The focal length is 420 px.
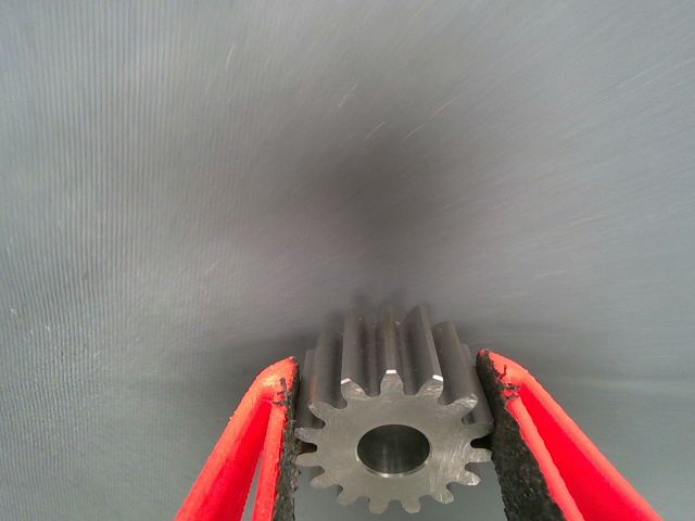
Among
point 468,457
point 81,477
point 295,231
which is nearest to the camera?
point 468,457

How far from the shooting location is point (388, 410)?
78 millimetres

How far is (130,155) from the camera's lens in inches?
3.84

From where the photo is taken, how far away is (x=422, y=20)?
8.6 centimetres

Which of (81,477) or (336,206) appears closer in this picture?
(336,206)

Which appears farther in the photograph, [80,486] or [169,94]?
[80,486]

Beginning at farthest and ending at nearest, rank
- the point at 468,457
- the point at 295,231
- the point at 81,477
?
the point at 81,477
the point at 295,231
the point at 468,457

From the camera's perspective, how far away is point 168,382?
0.125 meters

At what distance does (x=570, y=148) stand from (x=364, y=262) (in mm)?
55

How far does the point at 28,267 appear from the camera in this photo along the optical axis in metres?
0.110

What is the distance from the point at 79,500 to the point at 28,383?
0.052 metres

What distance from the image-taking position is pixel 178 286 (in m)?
0.112

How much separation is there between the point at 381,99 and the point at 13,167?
89mm

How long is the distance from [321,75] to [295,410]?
71mm

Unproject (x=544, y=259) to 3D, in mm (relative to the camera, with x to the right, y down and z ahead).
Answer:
(50, -2, 108)

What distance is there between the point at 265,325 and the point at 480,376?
5.9cm

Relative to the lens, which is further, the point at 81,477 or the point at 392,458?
the point at 81,477

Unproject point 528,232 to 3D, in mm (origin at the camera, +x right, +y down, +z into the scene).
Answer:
(44, -9, 104)

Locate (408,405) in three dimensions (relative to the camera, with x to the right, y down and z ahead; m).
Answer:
(0.011, 0.025, 0.078)

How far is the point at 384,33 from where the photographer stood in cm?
8.7

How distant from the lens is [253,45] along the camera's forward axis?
88 mm

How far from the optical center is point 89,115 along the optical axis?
0.309ft

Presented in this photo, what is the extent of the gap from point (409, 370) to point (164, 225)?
7.0cm
